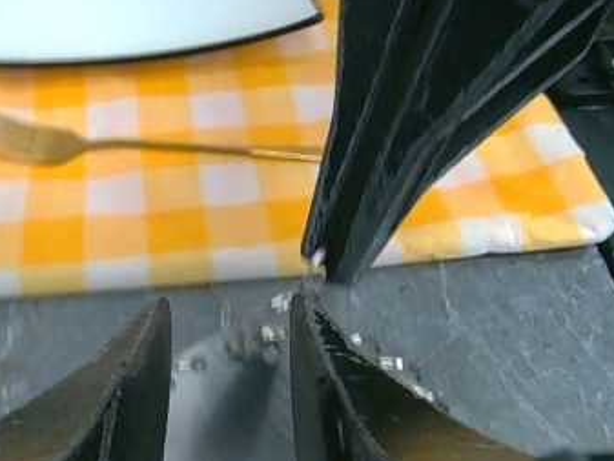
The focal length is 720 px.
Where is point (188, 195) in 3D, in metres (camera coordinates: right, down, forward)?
(-0.053, -0.015, 0.315)

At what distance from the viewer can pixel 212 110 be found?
352 millimetres

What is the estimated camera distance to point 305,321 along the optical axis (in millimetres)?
136

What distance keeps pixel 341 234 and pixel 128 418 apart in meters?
0.072

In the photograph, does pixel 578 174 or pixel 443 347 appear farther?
pixel 578 174

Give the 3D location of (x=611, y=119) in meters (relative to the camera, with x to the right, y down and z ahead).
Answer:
(0.152, -0.056, 0.373)

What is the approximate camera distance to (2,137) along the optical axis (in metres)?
0.327

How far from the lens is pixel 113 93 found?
1.161 ft

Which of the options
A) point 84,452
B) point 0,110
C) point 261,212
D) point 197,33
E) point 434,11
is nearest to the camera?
point 84,452

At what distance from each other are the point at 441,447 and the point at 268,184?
0.250 metres

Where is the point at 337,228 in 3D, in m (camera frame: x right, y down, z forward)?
(0.006, 0.000, 0.152)

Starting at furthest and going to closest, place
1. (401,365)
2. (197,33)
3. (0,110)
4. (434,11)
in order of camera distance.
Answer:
(197,33)
(0,110)
(401,365)
(434,11)

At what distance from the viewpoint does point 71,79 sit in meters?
0.358

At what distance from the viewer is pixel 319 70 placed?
375 millimetres

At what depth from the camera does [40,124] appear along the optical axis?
0.338 meters

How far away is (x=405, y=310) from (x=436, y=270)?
0.025 m

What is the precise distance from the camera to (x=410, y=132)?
0.130m

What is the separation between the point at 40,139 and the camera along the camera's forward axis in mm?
330

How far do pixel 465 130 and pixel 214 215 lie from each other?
0.537 ft

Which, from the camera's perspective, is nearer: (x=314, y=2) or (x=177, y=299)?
(x=177, y=299)

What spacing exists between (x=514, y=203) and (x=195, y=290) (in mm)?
143

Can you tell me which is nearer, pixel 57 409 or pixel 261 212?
pixel 57 409

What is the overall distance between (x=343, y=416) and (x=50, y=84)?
312 mm
